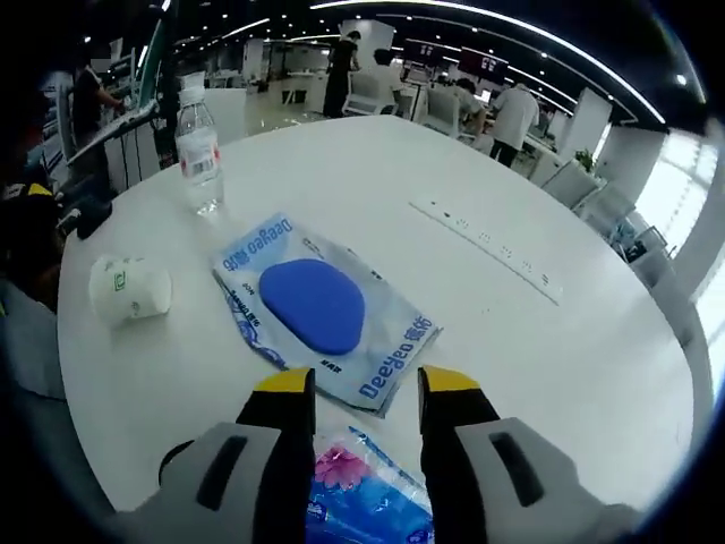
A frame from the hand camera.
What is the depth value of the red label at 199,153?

Around 21.6cm

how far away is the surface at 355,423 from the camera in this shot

Around 15.4cm

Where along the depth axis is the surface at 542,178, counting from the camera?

Around 203.1cm

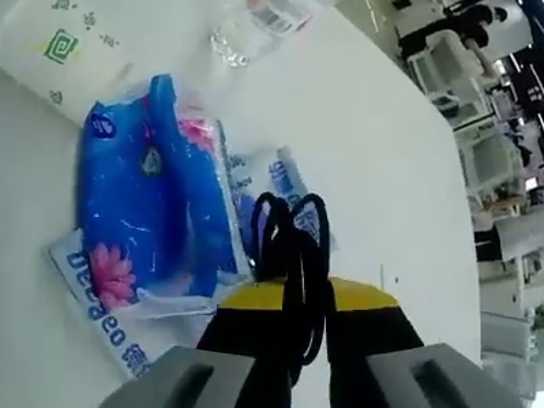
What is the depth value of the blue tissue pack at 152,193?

Around 15.9cm

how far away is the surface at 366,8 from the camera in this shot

Around 274.6cm

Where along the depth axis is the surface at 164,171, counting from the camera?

Around 16.1cm

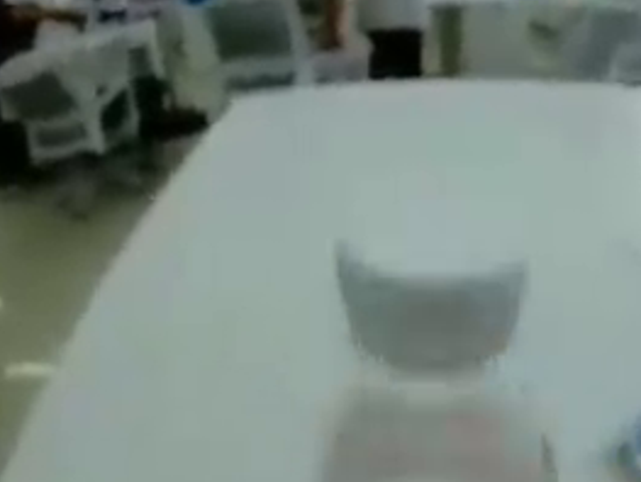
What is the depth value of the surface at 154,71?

Around 325.5cm

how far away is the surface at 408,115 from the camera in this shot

Around 70.6cm

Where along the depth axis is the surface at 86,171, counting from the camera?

Around 279.5cm

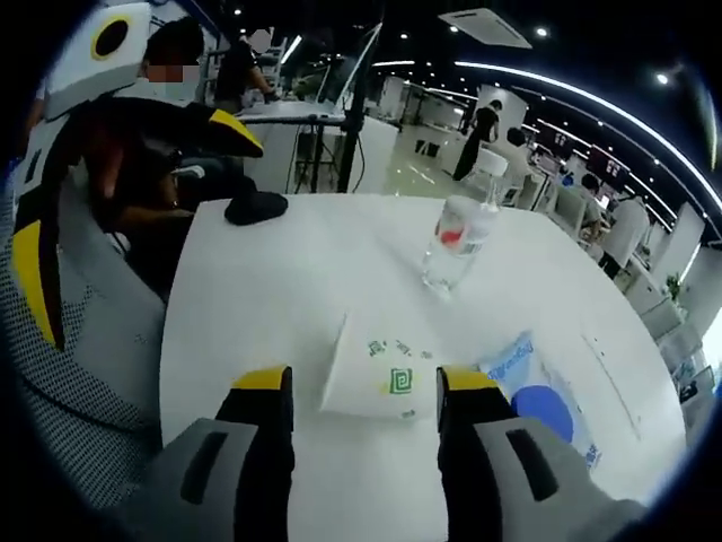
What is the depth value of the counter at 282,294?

Around 24.1cm

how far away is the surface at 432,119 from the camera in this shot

Around 460.2cm

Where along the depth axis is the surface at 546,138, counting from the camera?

Around 223.8cm

